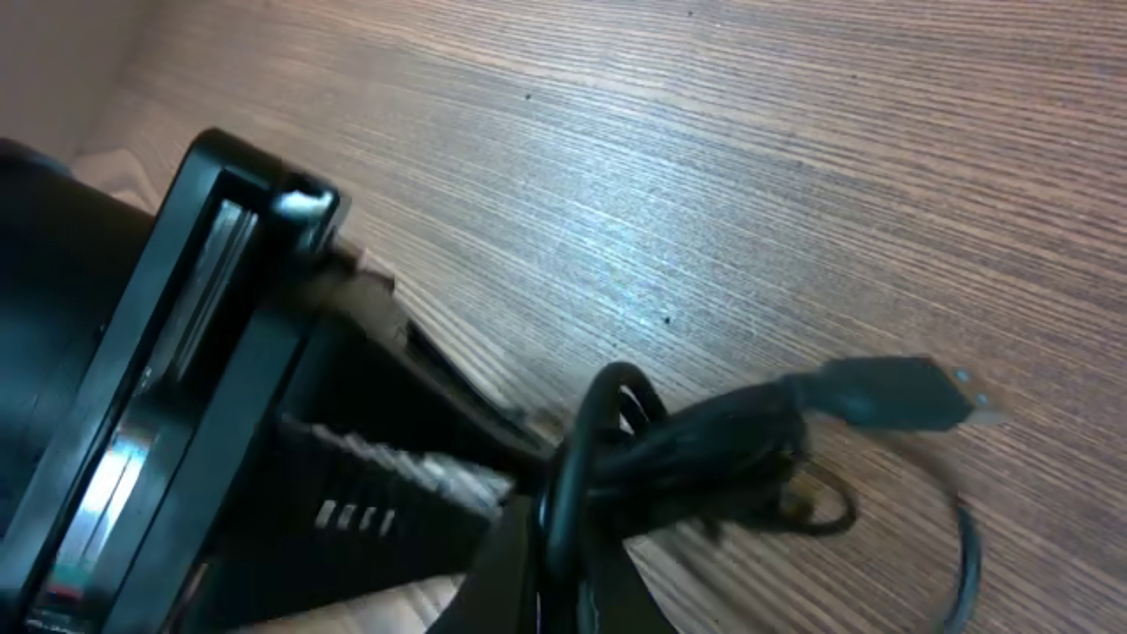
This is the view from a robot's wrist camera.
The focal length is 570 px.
Hey, how wide's the black silver-tipped plug? Measure in cm. Maybe 2.3 centimeters.
Can you tell how far the black silver-tipped plug is from the camera? Measure in cm. Close to 17.8 centimeters.
